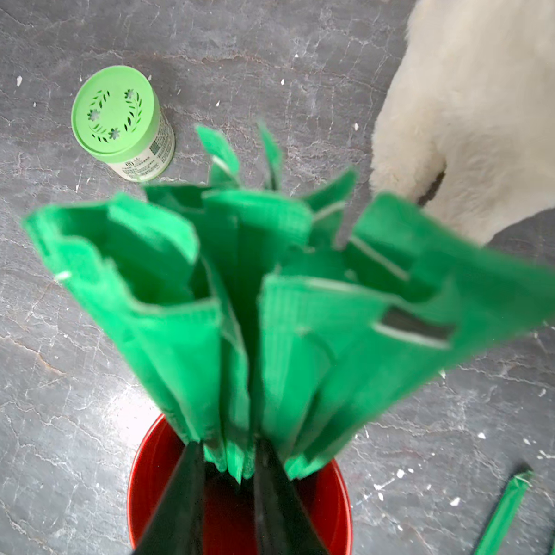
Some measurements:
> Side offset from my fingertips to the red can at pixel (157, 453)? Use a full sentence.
For the fingers to line up with the red can at pixel (157, 453), the hand should shift 3.5 cm to the left.
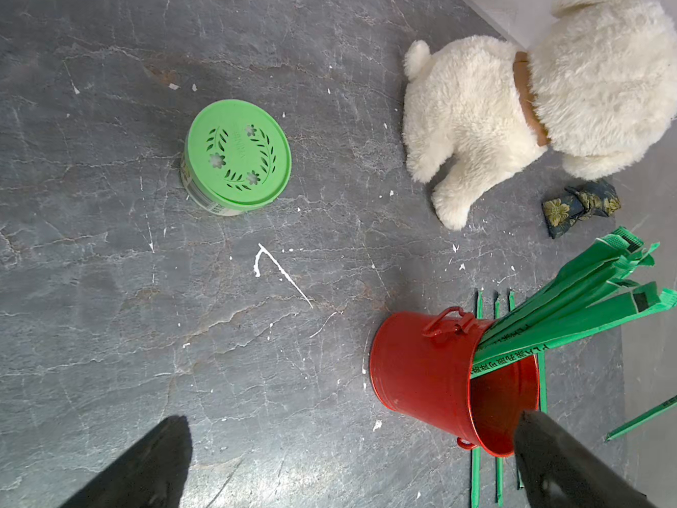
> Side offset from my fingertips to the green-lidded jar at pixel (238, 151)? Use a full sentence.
For the fingers to line up with the green-lidded jar at pixel (238, 151), the hand should shift 7.5 cm to the left.
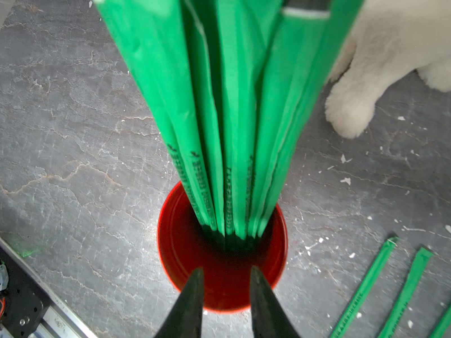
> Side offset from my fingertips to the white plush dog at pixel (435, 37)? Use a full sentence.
For the fingers to line up with the white plush dog at pixel (435, 37), the hand should shift 14.2 cm to the right.
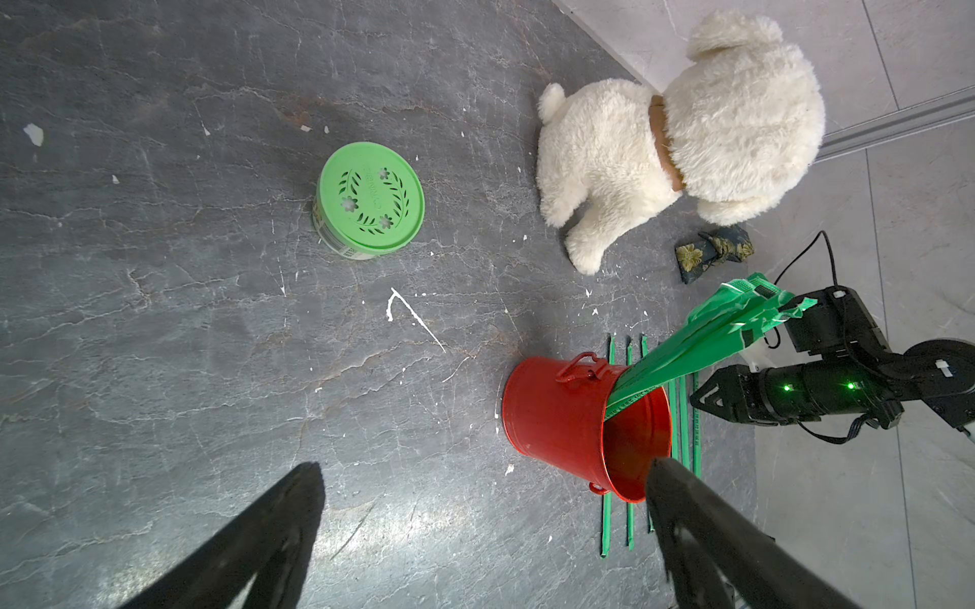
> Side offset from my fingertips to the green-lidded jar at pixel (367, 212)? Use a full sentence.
For the fingers to line up with the green-lidded jar at pixel (367, 212), the hand should shift 7.5 cm to the left.
